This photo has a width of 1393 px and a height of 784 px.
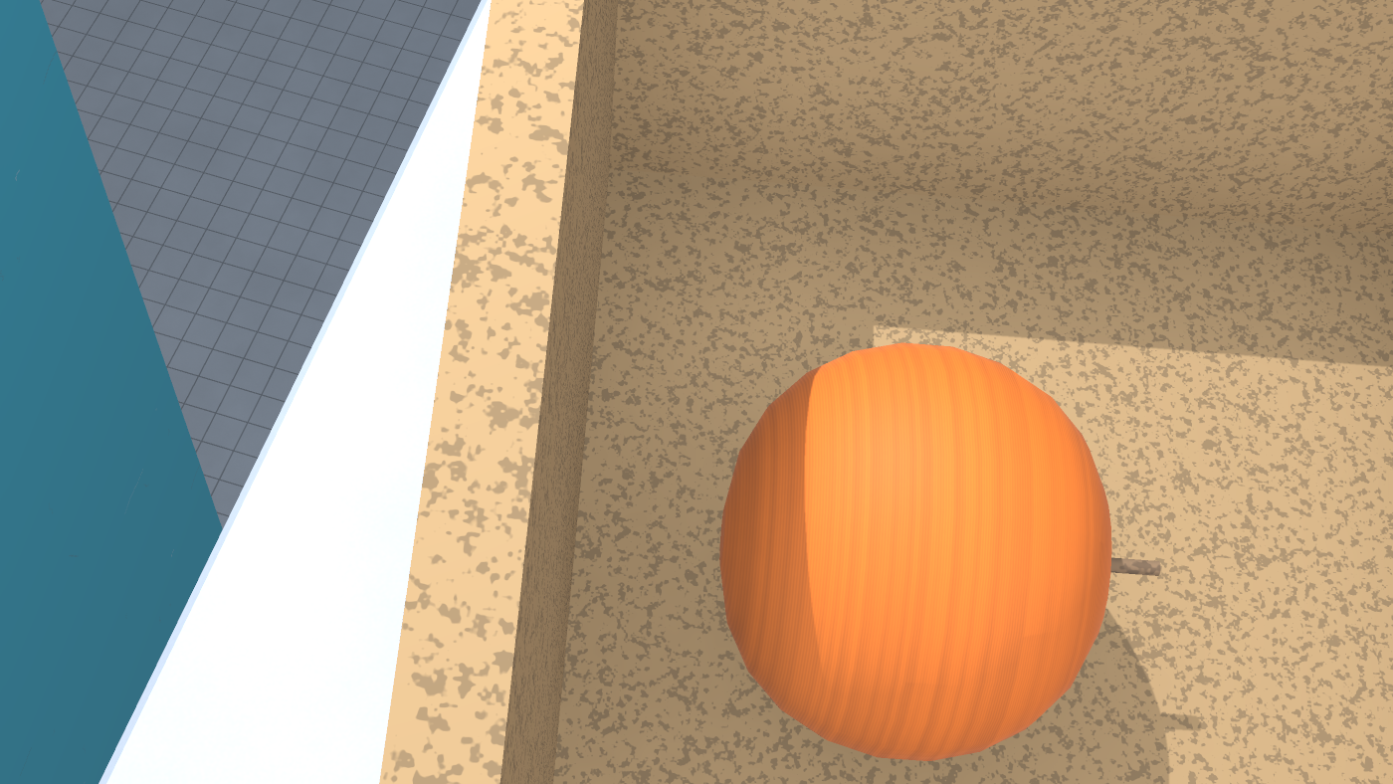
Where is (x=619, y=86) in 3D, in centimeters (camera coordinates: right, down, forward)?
(-1.5, -6.1, 35.7)

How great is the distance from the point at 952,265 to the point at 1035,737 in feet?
0.339

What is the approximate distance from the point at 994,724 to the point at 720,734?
0.189 feet

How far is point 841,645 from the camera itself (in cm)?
27.1

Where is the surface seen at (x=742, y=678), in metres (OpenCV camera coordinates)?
(0.008, 0.052, 0.323)

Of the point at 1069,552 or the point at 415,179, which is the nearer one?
the point at 1069,552

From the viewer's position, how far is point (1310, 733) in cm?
32.6

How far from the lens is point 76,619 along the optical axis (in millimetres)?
840

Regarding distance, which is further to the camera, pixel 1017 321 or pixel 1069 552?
pixel 1017 321

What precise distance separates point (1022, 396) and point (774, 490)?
4.2 cm

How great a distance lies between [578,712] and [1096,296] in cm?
14.1

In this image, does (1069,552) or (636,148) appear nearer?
(1069,552)

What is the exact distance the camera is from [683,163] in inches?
14.87

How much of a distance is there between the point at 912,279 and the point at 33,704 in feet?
1.942

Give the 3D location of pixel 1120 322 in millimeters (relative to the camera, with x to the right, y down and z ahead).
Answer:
(88, -14, 370)

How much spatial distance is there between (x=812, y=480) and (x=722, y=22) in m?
0.107

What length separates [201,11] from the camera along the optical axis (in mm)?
1441

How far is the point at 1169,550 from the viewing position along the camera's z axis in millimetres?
343

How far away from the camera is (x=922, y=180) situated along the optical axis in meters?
0.379

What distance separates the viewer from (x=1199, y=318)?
1.219 feet

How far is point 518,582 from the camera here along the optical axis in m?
0.148
